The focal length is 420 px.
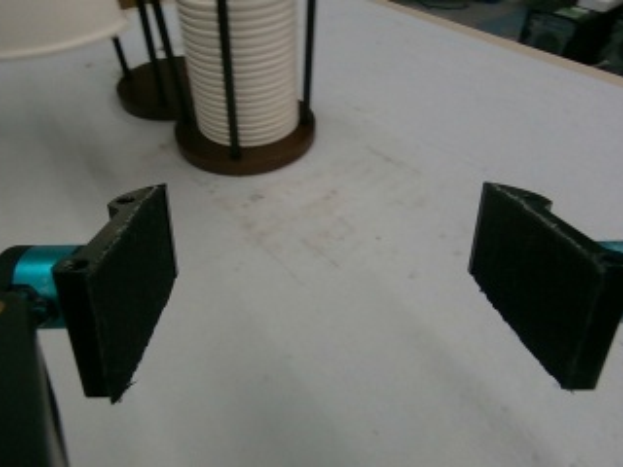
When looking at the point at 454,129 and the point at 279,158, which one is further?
the point at 454,129

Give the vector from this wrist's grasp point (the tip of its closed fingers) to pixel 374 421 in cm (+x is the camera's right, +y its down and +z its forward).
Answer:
(2.3, 7.1, 6.3)

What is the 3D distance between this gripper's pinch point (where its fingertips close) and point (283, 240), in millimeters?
137

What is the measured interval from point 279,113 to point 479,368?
7.87 inches

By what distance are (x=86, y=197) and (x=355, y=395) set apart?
0.212m

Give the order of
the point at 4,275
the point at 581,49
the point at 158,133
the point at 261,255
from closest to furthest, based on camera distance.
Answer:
the point at 4,275 < the point at 261,255 < the point at 158,133 < the point at 581,49

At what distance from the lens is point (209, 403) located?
0.179 m

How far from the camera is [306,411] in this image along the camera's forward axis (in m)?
0.178

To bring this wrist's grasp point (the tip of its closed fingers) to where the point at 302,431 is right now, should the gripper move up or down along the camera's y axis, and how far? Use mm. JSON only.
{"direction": "down", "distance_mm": 74}

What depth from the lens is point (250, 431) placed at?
0.172m

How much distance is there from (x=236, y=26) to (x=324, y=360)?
0.190m

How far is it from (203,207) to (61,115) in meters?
0.184

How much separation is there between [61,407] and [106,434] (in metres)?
0.025

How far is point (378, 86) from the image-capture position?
38.8 centimetres

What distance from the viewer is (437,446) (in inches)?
6.68

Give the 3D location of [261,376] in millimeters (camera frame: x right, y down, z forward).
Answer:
(-22, 64, 188)

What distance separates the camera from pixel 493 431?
0.175 meters

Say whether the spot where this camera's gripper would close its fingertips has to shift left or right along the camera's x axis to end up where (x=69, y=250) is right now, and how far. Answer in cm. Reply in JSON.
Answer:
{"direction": "left", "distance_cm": 5.2}

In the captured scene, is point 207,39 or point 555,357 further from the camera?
point 207,39

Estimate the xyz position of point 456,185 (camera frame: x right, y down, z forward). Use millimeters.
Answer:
(96, -32, 287)

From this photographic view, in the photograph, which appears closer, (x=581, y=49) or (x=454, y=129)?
(x=454, y=129)

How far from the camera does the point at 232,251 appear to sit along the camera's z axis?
241 mm

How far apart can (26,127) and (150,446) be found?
29.5cm

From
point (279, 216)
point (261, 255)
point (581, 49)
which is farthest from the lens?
point (581, 49)

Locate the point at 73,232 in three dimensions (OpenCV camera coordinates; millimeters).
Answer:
(-146, -1, 250)

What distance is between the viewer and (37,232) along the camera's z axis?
0.250m

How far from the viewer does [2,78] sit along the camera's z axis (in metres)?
0.395
